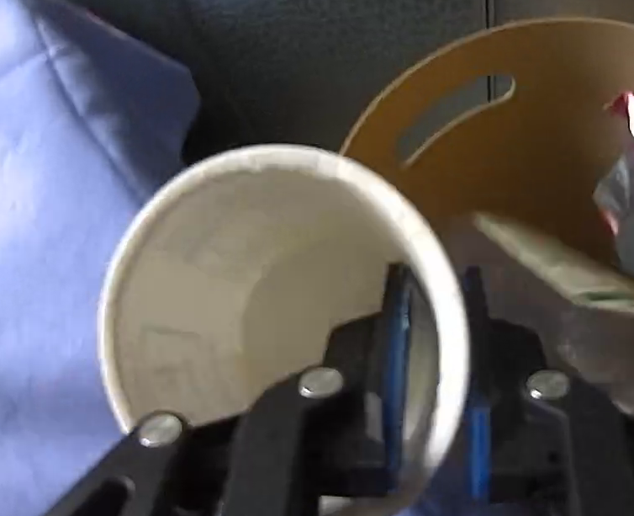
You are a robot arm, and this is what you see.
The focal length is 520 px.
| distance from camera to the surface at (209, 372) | 13.5 centimeters |
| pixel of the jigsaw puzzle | jigsaw puzzle not found |
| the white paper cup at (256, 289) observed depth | 14.3 centimeters |
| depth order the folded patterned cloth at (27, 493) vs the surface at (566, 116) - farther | not visible |
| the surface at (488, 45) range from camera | 22.8 centimeters |
